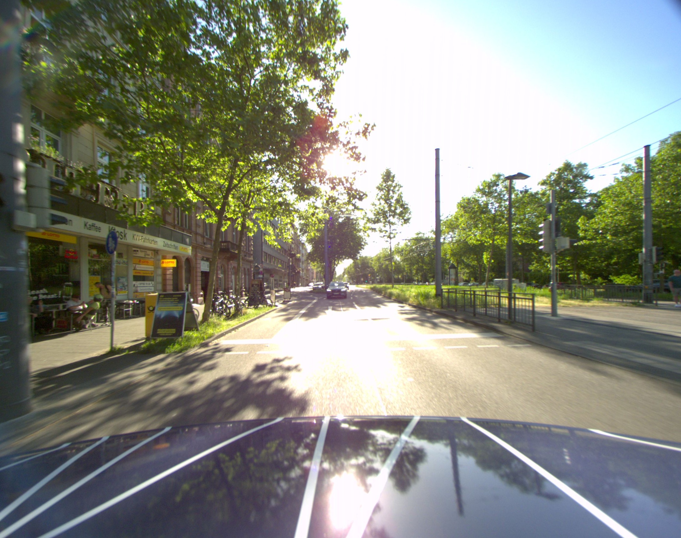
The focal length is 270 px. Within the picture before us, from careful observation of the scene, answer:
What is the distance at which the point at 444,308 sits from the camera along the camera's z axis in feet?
42.9

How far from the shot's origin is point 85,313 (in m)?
8.39

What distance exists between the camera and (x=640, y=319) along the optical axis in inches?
419

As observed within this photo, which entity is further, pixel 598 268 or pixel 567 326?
pixel 598 268

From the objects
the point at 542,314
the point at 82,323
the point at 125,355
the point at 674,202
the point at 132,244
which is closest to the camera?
the point at 125,355

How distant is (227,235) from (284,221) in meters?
10.4

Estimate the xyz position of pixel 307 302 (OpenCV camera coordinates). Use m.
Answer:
(-2.71, 2.76, 21.15)

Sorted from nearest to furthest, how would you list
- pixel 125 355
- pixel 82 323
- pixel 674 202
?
pixel 125 355
pixel 82 323
pixel 674 202

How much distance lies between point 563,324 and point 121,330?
1582 centimetres

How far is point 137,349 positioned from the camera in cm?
680

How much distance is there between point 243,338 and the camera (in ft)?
26.4

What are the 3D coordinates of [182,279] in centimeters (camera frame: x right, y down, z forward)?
(-1033, 66, 1680)

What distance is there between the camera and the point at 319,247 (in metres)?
45.2

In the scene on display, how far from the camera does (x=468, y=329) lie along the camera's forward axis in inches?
360

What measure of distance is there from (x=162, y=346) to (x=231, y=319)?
564 centimetres

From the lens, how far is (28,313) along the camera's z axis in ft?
24.9

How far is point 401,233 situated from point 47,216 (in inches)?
1038

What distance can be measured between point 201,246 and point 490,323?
18356mm

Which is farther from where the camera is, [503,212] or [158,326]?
[503,212]

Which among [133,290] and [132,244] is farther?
[133,290]

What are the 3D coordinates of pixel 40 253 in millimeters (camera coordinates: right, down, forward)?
(-16427, -857, 13740)

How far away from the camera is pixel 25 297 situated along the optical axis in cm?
786

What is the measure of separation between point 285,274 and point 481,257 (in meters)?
39.6
